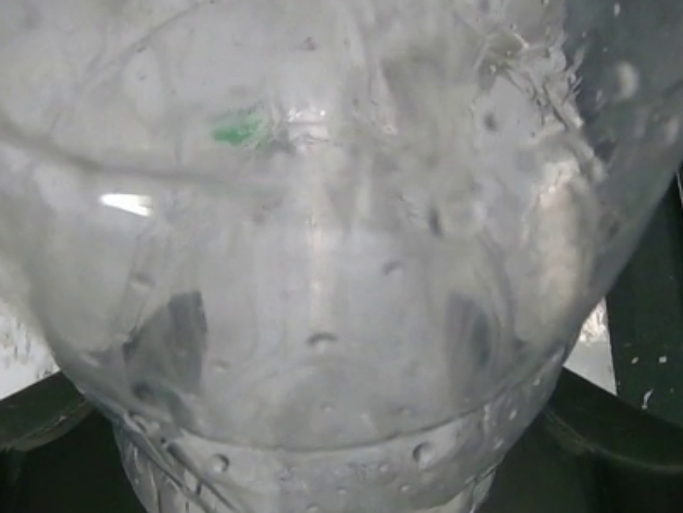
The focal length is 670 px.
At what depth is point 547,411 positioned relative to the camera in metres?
0.087

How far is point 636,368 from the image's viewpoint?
23.1cm

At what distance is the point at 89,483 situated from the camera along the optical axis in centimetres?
8.5

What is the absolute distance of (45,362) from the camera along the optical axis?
256 millimetres

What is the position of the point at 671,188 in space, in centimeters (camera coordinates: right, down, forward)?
(12.7, -2.6, 25.1)

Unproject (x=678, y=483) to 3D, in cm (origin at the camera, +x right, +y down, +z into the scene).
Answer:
(2.2, 1.5, 4.4)

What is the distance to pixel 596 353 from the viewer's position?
0.231 metres

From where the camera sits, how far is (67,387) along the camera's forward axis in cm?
9.7

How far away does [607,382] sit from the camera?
0.227 m

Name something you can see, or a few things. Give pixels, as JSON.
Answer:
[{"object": "bottle", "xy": [317, 154]}]

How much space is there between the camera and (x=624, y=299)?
238 millimetres
